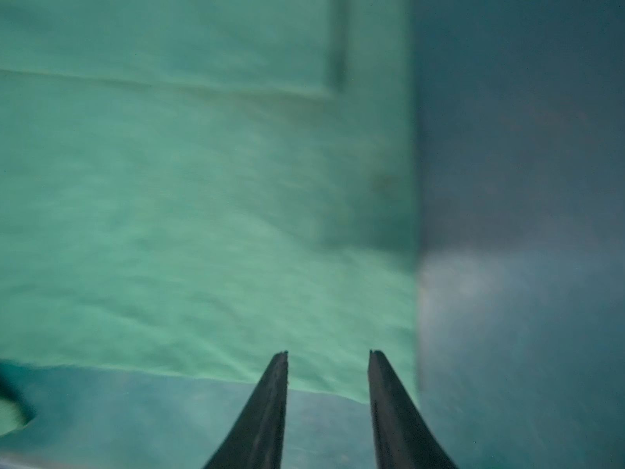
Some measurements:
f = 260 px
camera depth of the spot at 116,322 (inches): 7.4
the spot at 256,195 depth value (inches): 5.3
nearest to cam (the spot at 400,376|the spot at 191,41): spot at 191,41
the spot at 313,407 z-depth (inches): 6.8
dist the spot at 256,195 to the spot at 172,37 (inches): 3.0
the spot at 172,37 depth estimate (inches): 4.6
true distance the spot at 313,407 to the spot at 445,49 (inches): 7.6
